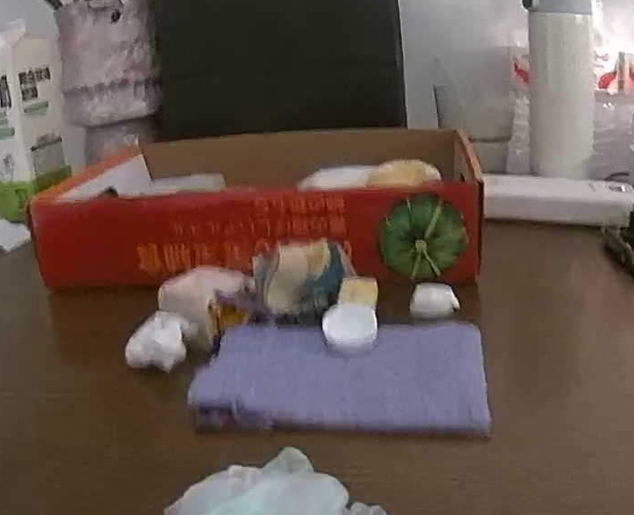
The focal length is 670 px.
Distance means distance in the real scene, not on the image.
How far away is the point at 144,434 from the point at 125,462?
0.02m

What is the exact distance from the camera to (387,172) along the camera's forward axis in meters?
0.53

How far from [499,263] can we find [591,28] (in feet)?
0.90

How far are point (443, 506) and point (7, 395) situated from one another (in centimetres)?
25.3

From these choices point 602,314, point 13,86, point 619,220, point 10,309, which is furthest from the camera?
point 13,86

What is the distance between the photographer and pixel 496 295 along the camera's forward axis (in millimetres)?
435

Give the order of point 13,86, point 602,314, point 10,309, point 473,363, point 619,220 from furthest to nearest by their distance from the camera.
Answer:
point 13,86 → point 619,220 → point 10,309 → point 602,314 → point 473,363

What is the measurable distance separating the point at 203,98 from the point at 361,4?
0.644ft

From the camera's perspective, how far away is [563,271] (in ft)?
1.54

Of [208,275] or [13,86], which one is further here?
[13,86]

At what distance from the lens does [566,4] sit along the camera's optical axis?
1.857 ft

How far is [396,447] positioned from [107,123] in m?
0.57

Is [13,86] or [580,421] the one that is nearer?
[580,421]

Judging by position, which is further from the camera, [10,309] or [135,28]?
[135,28]

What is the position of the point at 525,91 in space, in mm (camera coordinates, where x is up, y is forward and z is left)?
(182, 682, -220)

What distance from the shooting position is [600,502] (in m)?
0.24

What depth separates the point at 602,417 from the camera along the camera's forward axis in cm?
29.6

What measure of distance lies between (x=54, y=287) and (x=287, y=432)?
0.28 metres

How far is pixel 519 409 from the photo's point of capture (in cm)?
30.8

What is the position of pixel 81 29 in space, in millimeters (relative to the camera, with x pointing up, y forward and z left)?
(265, 695, 257)

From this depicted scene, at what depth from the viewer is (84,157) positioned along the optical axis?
30.68 inches

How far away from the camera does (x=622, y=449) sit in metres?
0.27

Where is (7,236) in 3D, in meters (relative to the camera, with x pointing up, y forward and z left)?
(0.030, 0.634, 0.312)
